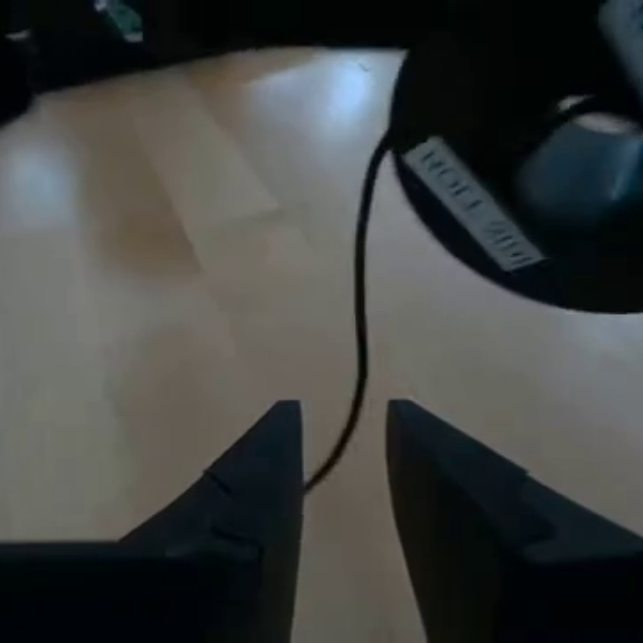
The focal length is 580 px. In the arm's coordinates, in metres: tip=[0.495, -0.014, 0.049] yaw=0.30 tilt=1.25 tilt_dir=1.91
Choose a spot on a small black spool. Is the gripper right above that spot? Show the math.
Small black spool: at (638, 252)
Where the gripper would land: (353, 552)
Error right in the image ≈ 0.051 m
Error up in the image ≈ 0.008 m
Image right, in the arm's axes = (cos(yaw), sin(yaw)) = (cos(0.30), sin(0.30)) = (0.955, 0.296)
Image up, in the arm's axes = (-sin(yaw), cos(yaw)) = (-0.296, 0.955)
Move = error right × image right + error up × image up = 0.051 × (0.955, 0.296) + 0.008 × (-0.296, 0.955) = (0.046, 0.023) m
Target = tip + move = (0.495, -0.014) + (0.046, 0.023) = (0.541, 0.009) m
Length of the move = √(0.046² + 0.023²) = 0.051 m
Lined up (within 0.02 m)? 0.051 ≥ 0.02, so no
